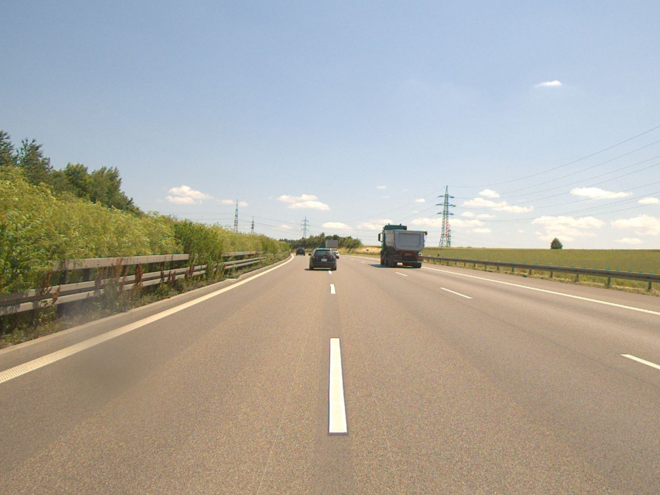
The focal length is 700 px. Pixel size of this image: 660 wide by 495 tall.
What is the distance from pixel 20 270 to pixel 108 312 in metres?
4.07

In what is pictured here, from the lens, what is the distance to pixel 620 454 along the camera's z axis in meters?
5.36

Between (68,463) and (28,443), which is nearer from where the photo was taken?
(68,463)

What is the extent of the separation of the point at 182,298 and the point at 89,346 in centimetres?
871

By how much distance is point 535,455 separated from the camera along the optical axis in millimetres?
5289

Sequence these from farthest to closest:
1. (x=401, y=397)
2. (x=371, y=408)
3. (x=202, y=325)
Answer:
(x=202, y=325) > (x=401, y=397) > (x=371, y=408)

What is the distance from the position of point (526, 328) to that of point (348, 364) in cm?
595

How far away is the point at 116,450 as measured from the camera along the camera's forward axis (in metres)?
5.53

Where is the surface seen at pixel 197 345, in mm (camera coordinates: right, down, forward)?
(-2137, 1514, 11486)

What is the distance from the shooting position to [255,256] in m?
46.7

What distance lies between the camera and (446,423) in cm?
631

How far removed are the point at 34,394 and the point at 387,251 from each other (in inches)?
2345

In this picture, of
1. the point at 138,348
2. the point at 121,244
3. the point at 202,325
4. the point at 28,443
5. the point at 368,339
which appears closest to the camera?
the point at 28,443

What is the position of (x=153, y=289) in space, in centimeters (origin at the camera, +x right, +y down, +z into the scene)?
(-484, 111, 1953)

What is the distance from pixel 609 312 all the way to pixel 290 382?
1250cm

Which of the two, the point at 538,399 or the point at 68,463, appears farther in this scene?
the point at 538,399

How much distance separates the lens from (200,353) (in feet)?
34.5

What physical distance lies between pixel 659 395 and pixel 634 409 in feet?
2.80

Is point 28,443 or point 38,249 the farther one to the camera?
point 38,249

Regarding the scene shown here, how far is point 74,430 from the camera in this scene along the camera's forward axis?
6099mm

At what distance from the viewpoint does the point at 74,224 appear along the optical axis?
1202 centimetres

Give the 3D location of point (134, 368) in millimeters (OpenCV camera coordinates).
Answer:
(-2525, 1497, 9226)

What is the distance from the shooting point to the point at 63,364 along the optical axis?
9.61m
